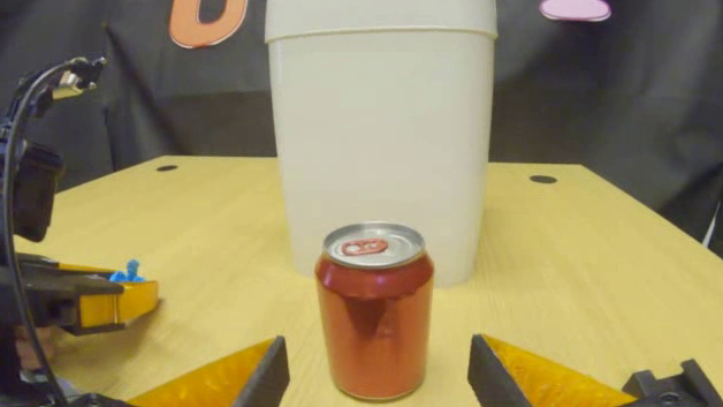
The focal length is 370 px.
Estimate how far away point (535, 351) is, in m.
0.225
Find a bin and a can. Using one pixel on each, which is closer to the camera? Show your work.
Bin: pixel (383, 137), depth ≈ 29.3 cm
Can: pixel (374, 309), depth ≈ 16.5 cm
Depths: 16.5 < 29.3
Closer: can
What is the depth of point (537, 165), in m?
0.774
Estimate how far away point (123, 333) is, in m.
0.227
